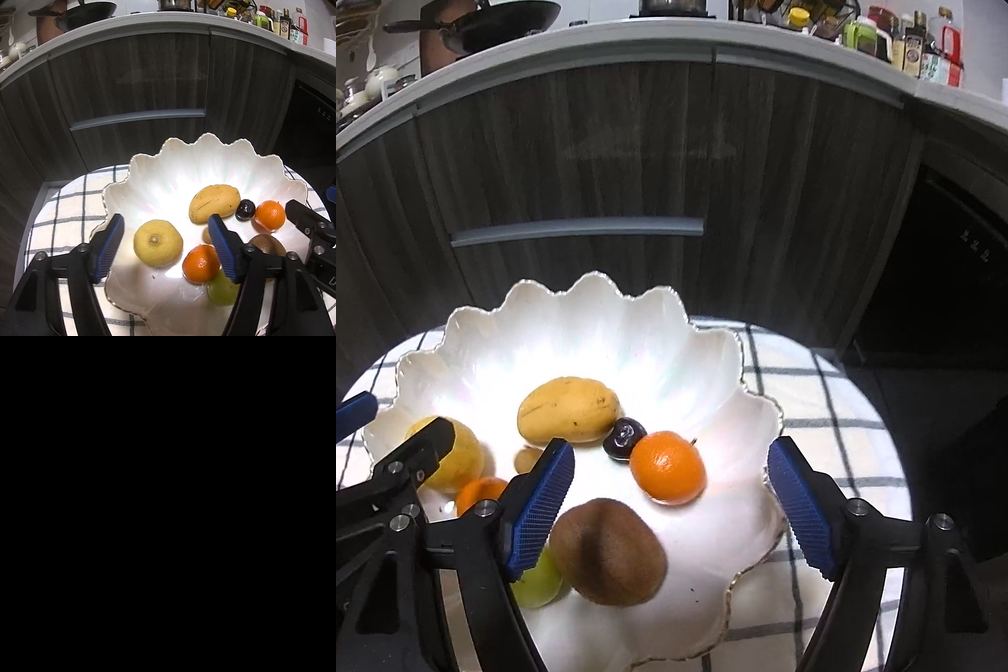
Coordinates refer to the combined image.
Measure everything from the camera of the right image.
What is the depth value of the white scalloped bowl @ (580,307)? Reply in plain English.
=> 26.3 cm.
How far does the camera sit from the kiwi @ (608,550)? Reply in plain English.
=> Somewhere near 13.2 cm.
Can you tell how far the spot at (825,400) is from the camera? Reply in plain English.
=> That's 25.8 cm.
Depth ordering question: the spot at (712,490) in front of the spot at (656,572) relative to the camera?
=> Nope.
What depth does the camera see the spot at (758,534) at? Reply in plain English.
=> I'd say 13.2 cm.
